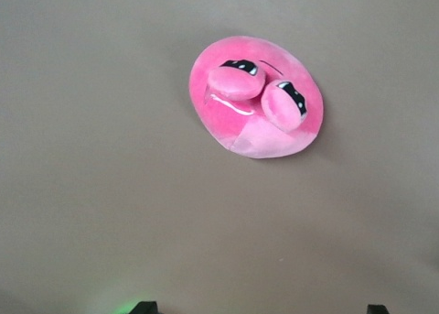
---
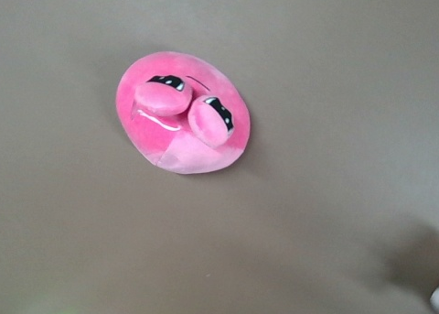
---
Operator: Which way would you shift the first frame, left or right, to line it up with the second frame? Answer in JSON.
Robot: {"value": "left"}
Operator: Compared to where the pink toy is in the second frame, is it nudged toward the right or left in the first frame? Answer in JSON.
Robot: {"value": "right"}
